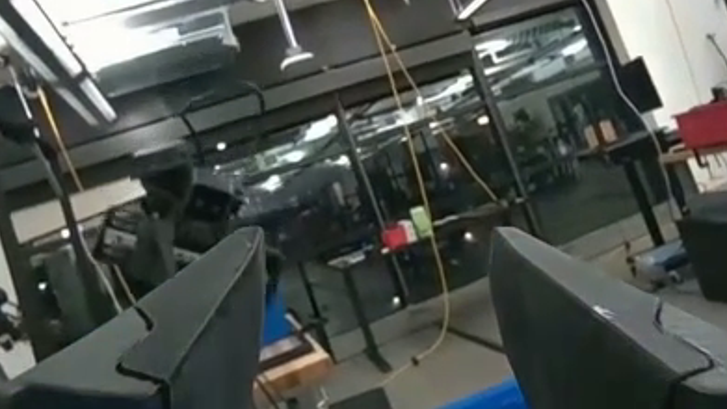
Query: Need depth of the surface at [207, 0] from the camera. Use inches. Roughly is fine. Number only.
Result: 147
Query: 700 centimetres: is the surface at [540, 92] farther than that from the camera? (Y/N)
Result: N
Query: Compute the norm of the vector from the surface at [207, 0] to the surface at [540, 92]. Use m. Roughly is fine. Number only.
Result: 2.89
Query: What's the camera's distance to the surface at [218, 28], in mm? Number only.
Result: 4208
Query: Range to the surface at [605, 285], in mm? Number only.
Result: 82
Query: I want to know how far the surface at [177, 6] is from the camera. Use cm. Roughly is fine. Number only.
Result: 368
